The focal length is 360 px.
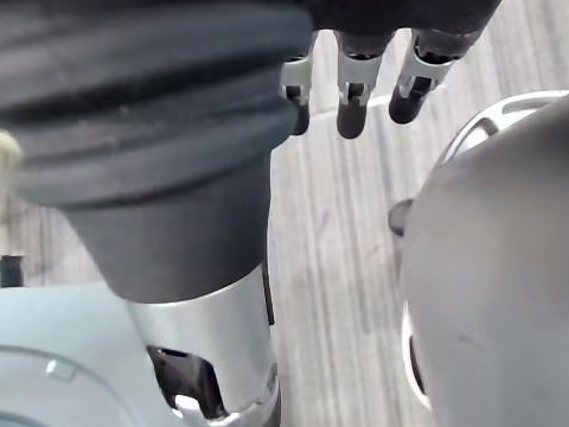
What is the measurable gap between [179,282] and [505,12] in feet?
2.29

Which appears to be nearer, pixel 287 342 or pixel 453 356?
pixel 453 356

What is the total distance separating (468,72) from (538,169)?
57.0 cm

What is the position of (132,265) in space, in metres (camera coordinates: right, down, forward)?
(-0.025, 0.008, 0.060)

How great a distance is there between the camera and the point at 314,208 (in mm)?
631

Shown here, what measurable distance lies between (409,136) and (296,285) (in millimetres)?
315

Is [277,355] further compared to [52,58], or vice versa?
[277,355]

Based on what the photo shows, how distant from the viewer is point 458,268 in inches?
4.26

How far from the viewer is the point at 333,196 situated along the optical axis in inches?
24.39

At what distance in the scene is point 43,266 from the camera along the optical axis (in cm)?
87.5

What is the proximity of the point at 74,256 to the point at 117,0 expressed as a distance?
3.036ft

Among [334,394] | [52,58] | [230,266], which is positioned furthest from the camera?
[334,394]

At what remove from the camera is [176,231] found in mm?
57

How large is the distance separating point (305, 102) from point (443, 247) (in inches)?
3.07

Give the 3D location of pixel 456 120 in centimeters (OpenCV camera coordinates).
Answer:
(27.4, -14.8, 55.9)

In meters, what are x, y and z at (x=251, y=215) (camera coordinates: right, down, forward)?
(-0.006, 0.000, 0.065)

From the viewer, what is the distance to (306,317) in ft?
2.02

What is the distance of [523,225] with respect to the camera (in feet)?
0.29

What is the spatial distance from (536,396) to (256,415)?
0.07m

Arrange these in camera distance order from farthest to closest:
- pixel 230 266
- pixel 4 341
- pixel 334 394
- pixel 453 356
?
1. pixel 334 394
2. pixel 4 341
3. pixel 453 356
4. pixel 230 266

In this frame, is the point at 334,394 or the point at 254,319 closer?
the point at 254,319

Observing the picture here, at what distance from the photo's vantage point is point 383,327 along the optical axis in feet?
1.85

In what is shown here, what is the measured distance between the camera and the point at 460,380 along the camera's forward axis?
0.11 metres
